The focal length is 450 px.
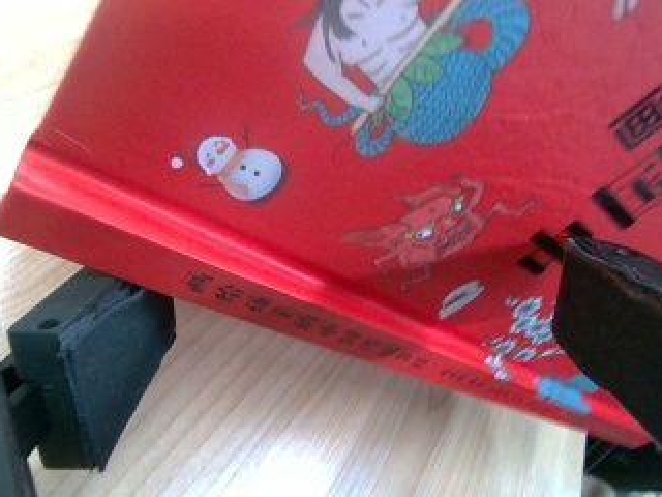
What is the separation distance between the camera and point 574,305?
9.0 centimetres

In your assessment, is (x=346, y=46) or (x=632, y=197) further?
(x=632, y=197)

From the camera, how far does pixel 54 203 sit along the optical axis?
0.07m

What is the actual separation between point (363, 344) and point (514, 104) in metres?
0.06

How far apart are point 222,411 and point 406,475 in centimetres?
9.1

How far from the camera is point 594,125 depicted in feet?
0.26

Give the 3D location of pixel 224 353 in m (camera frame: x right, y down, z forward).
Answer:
(-0.039, 0.038, 0.164)

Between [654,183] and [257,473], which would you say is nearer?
[654,183]

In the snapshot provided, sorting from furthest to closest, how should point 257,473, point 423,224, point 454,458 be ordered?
point 454,458, point 257,473, point 423,224

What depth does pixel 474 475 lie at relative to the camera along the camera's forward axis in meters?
0.22

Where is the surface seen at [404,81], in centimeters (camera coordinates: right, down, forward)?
(1.1, -2.6, 7.0)

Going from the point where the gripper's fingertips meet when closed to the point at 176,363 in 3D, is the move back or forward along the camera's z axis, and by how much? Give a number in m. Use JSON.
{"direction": "forward", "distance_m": 0.038}

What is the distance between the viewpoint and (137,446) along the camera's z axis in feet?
0.43

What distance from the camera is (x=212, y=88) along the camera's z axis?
66mm

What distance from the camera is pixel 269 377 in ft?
0.56

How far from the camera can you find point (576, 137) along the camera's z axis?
0.08 meters

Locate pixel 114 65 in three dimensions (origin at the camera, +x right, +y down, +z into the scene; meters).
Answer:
(-0.031, -0.026, 0.062)

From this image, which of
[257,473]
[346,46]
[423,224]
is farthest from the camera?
[257,473]

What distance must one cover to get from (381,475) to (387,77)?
6.60 inches

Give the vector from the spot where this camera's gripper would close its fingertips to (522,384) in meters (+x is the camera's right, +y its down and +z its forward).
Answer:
(0.047, 0.036, 0.015)

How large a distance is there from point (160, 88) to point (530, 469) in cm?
27.3

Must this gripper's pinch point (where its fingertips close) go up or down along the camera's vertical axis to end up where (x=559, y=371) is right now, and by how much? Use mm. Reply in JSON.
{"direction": "down", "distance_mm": 35}

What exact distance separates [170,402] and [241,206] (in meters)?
0.09

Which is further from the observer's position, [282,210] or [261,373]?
[261,373]

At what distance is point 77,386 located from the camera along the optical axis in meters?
0.07

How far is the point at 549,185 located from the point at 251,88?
0.191 feet

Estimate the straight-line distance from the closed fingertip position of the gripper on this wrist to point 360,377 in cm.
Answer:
10.5
